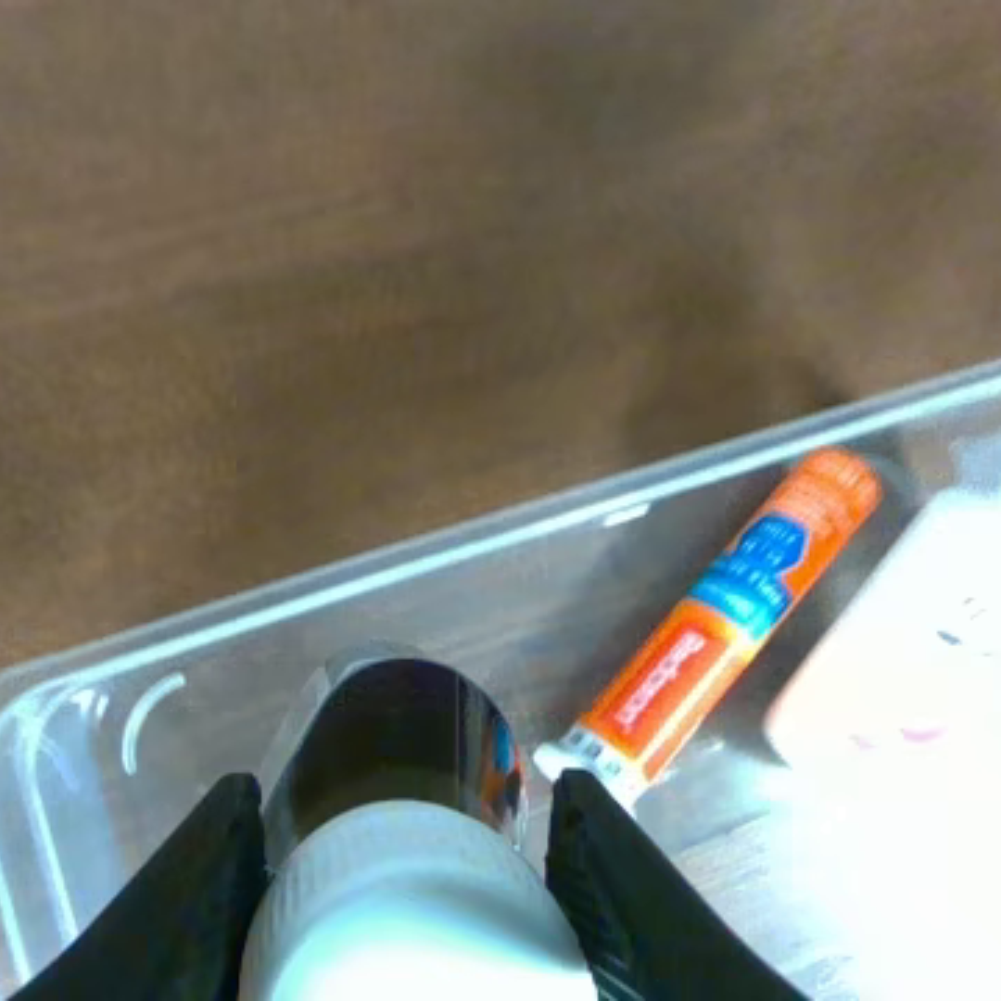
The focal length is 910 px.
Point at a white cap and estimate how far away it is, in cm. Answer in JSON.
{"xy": [410, 913], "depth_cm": 7.0}
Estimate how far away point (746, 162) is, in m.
0.327
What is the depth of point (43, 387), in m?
0.272
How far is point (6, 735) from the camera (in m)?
0.258
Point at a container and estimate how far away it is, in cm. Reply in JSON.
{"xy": [90, 741], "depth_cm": 26.2}
